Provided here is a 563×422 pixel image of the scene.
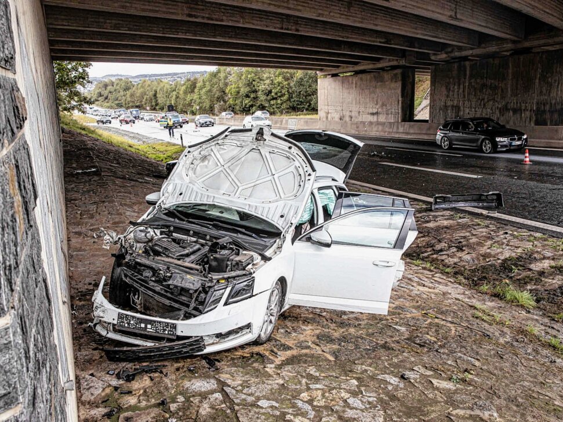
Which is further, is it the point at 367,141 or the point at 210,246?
the point at 367,141

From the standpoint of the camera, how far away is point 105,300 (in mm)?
4569

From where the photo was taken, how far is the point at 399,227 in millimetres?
5726

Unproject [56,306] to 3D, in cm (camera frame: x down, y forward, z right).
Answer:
(49, 234, -114)

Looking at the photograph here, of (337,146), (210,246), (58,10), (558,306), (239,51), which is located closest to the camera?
(210,246)

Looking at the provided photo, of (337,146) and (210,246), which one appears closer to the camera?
(210,246)

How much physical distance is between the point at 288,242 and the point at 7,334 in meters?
4.29

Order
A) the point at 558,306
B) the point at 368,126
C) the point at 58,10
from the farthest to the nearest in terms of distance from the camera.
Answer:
the point at 368,126
the point at 58,10
the point at 558,306

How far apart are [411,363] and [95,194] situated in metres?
9.27

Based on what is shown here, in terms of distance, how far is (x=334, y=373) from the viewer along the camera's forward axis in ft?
14.0

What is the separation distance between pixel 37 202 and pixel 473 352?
4708 millimetres

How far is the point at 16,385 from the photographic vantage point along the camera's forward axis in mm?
1032

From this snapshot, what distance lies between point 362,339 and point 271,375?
4.59 ft

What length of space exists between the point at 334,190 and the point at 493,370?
10.4ft

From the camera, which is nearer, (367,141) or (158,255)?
(158,255)

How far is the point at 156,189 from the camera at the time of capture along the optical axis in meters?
12.8

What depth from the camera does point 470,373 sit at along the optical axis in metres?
4.54

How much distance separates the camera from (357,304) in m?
5.36

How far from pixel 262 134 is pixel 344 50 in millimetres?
18859

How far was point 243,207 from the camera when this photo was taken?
19.2 feet

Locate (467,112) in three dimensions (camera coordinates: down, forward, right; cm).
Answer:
(-587, 2728, 1113)

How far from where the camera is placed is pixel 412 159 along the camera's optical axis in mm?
18737

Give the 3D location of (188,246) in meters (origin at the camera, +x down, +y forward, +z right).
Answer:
(0.39, 4.97, -1.01)
